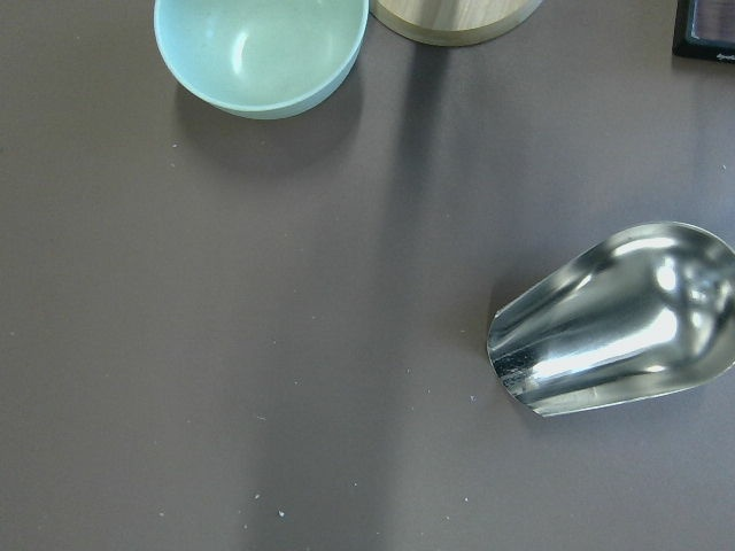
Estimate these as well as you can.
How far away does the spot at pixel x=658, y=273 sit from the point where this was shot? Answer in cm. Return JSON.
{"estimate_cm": 32.5}

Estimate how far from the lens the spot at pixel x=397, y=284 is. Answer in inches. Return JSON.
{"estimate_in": 14.2}

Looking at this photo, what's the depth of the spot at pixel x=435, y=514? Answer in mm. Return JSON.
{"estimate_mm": 339}

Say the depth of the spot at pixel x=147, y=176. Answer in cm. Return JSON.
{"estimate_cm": 38.2}

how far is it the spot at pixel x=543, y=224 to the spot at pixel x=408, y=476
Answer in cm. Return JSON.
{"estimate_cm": 18.9}

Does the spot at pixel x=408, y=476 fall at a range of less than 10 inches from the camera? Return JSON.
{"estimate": false}

